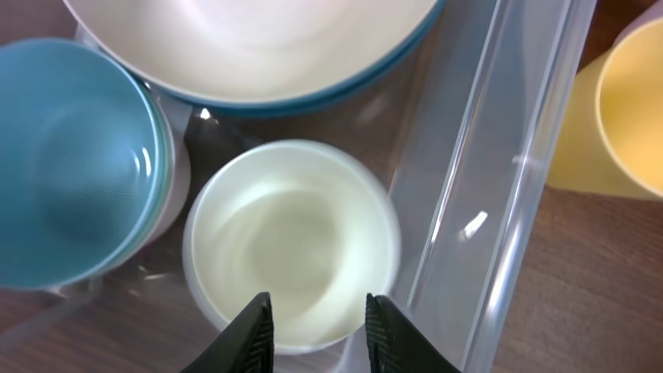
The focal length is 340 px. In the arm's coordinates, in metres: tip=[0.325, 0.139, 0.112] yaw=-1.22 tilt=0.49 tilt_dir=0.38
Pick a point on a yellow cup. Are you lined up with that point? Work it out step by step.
Yellow cup: pixel (608, 150)
Going straight down, the gripper lands at: (331, 251)
Offset right in the image ≈ 0.112 m
Offset up in the image ≈ 0.052 m
Image right, in the arm's axes = (cos(yaw), sin(yaw)) = (cos(-1.22), sin(-1.22)) = (0.344, -0.939)
Image up, in the arm's axes = (-sin(yaw), cos(yaw)) = (0.939, 0.344)
Move = offset right · image right + offset up · image up = 0.112 · (0.344, -0.939) + 0.052 · (0.939, 0.344) = (0.087, -0.087) m
Target = tip + move = (0.325, 0.139) + (0.087, -0.087) = (0.412, 0.052) m
Distance to move = √(0.087² + (-0.087)²) = 0.123 m
Lined up (within 0.02 m)? 0.123 ≥ 0.02, so no
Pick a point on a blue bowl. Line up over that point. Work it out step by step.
Blue bowl: pixel (81, 141)
Going straight down, the gripper lands at: (331, 251)
Offset right in the image ≈ -0.150 m
Offset up in the image ≈ 0.067 m
Image right, in the arm's axes = (cos(yaw), sin(yaw)) = (cos(-1.22), sin(-1.22)) = (0.344, -0.939)
Image up, in the arm's axes = (-sin(yaw), cos(yaw)) = (0.939, 0.344)
Move = offset right · image right + offset up · image up = -0.150 · (0.344, -0.939) + 0.067 · (0.939, 0.344) = (0.011, 0.164) m
Target = tip + move = (0.325, 0.139) + (0.011, 0.164) = (0.336, 0.303) m
Distance to move = √(0.011² + 0.164²) = 0.164 m
Lined up to begin with (within 0.02 m)? 0.164 ≥ 0.02, so no
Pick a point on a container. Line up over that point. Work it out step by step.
Container: pixel (450, 127)
Going straight down, the gripper lands at: (331, 251)
Offset right in the image ≈ 0.078 m
Offset up in the image ≈ 0.081 m
Image right, in the arm's axes = (cos(yaw), sin(yaw)) = (cos(-1.22), sin(-1.22)) = (0.344, -0.939)
Image up, in the arm's axes = (-sin(yaw), cos(yaw)) = (0.939, 0.344)
Move = offset right · image right + offset up · image up = 0.078 · (0.344, -0.939) + 0.081 · (0.939, 0.344) = (0.103, -0.045) m
Target = tip + move = (0.325, 0.139) + (0.103, -0.045) = (0.428, 0.094) m
Distance to move = √(0.103² + (-0.045)²) = 0.112 m
Lined up to begin with (within 0.02 m)? 0.112 ≥ 0.02, so no
